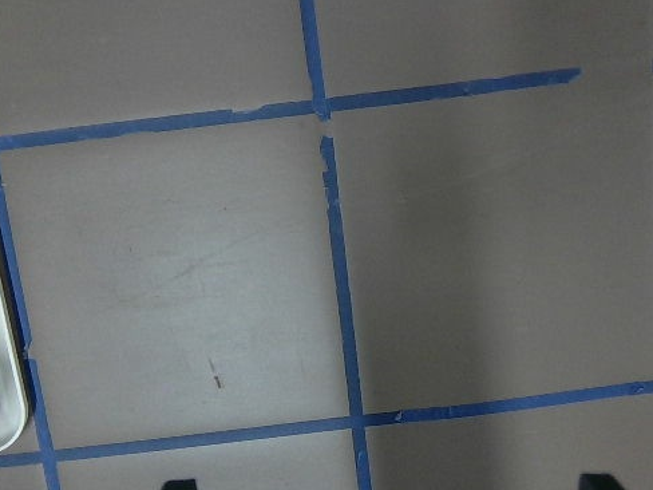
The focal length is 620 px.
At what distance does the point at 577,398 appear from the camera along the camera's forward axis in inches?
18.66

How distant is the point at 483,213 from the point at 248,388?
221 millimetres

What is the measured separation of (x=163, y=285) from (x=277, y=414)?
0.131 meters

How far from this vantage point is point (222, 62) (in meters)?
0.444

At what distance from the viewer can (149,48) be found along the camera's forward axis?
443 mm

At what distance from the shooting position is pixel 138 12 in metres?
0.439

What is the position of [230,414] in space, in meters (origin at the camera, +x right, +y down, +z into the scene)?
(-0.074, 0.131, 0.476)

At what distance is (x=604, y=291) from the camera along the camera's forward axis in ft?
1.522

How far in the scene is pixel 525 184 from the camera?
0.454 m

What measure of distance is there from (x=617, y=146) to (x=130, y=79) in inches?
13.89

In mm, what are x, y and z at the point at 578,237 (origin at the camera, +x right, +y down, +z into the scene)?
(187, -5, 459)

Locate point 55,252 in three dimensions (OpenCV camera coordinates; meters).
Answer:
(-0.199, 0.006, 0.461)

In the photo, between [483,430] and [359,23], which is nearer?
[359,23]

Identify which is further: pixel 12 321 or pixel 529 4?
pixel 12 321

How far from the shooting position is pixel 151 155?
0.452 m

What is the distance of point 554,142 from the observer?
1.477ft

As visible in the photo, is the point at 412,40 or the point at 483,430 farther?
the point at 483,430

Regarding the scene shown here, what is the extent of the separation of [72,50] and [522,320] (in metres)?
0.380

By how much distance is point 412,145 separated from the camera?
1.478 ft

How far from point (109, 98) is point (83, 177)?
2.34 inches

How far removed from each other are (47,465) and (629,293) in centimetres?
46.7
